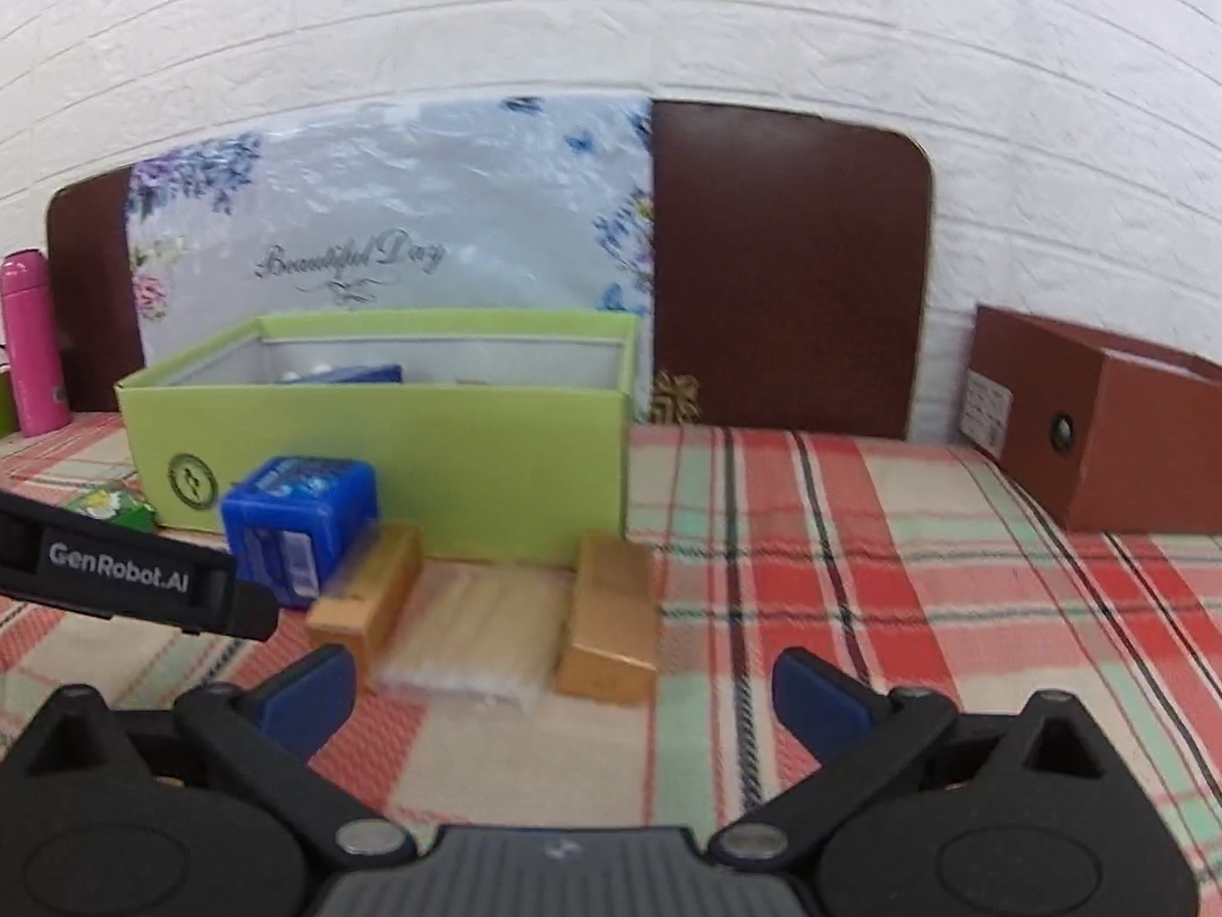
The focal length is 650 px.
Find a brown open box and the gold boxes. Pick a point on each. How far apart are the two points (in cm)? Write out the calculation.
Brown open box: pixel (1122, 441), depth ≈ 27.7 cm
Gold boxes: pixel (376, 595), depth ≈ 23.7 cm
Gap across the image ≈ 40.5 cm
Depth gap = 27.7 - 23.7 = 4.0 cm
Straight-line distance = √(gap across the image² + depth gap²) = √(40.5² + 4.0²) = 40.7 cm
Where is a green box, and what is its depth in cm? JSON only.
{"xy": [384, 450], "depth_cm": 29.0}
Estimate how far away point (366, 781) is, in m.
0.19
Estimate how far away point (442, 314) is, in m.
0.42
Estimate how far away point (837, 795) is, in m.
0.06
